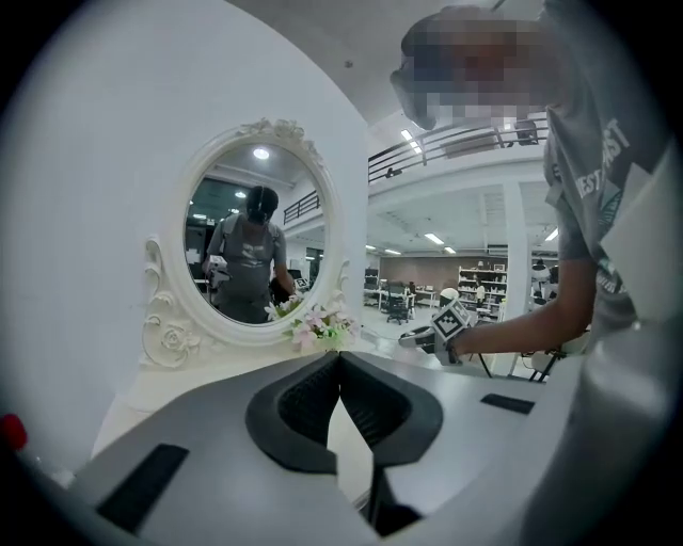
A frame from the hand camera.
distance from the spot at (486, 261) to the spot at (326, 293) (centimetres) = 570
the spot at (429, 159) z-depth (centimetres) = 211
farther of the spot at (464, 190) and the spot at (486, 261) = spot at (486, 261)
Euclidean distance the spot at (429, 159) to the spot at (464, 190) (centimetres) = 88
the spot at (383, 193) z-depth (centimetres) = 259
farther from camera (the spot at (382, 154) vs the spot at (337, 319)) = spot at (382, 154)
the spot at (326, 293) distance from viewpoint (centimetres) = 55
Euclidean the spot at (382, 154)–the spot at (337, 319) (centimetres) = 356
